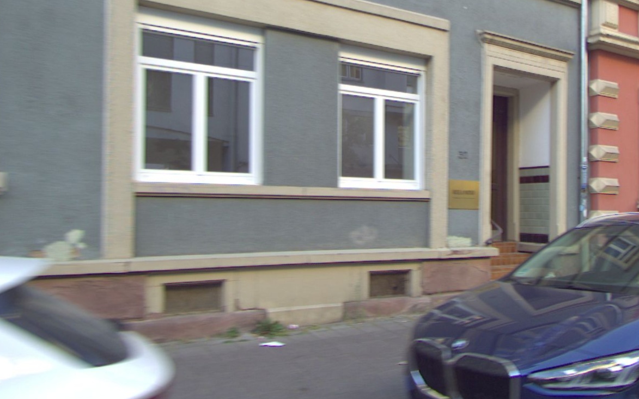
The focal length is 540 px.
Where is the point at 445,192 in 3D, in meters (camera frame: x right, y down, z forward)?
(1.82, -0.09, 7.58)

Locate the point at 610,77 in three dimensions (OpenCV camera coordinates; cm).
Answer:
(509, -204, 903)

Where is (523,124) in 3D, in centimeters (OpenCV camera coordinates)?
(358, -127, 916)

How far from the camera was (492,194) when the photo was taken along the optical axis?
930 centimetres

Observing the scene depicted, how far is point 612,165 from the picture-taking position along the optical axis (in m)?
9.06

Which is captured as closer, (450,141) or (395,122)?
(450,141)

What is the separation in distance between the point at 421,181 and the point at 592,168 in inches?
137

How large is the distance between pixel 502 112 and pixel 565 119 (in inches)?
43.4

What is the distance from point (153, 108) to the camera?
1093 cm

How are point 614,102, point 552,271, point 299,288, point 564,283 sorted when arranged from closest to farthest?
point 564,283 → point 552,271 → point 299,288 → point 614,102

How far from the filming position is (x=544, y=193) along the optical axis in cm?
878

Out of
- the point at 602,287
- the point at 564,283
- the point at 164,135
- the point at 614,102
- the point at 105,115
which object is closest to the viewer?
the point at 602,287

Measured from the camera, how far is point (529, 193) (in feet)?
29.7

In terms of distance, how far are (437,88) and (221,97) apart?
5580 mm

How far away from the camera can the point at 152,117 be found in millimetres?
10995

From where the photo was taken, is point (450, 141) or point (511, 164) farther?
point (511, 164)

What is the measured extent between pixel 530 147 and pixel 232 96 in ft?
20.5

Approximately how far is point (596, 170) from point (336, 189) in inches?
196

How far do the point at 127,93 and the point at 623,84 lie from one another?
827cm

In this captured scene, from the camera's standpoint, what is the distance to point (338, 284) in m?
6.73

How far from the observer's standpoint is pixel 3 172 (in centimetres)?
518

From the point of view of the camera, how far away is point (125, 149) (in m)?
5.66

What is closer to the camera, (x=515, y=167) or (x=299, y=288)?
(x=299, y=288)
